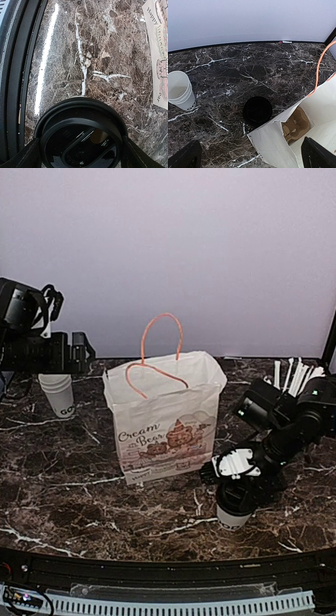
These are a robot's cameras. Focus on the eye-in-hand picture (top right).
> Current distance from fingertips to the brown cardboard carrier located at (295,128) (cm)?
roughly 38.4 centimetres
